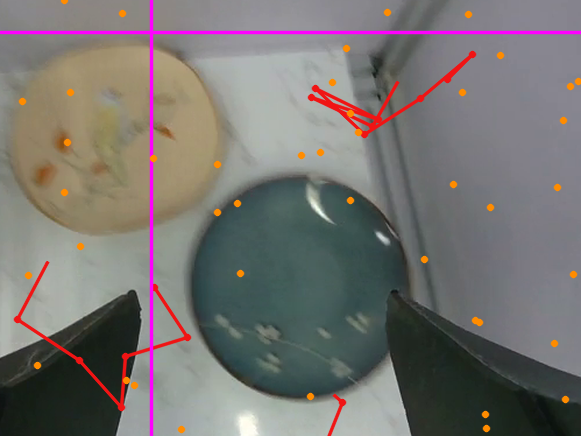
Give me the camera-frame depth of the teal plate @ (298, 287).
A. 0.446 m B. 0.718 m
A
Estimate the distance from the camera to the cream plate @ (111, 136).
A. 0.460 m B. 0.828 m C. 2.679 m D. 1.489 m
A
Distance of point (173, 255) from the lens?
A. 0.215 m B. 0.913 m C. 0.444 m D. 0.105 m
C
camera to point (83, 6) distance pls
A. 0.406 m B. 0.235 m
A
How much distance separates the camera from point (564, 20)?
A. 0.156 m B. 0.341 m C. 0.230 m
B
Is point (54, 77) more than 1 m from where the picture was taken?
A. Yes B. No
B
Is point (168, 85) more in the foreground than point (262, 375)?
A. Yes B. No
B
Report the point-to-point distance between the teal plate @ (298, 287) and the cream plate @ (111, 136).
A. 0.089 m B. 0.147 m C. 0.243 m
C
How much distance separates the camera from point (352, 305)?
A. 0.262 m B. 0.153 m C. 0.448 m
C
